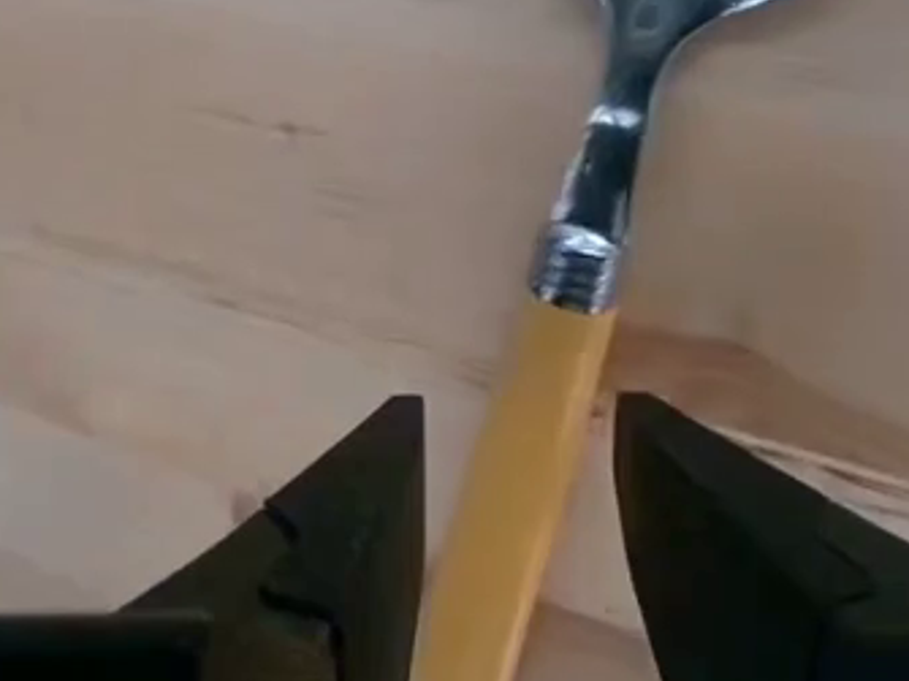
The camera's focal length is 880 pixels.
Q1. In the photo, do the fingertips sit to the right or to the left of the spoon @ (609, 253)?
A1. left

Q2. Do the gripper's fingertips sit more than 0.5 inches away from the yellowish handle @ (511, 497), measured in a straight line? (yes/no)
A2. Yes

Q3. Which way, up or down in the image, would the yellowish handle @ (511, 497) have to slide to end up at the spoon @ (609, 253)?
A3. up

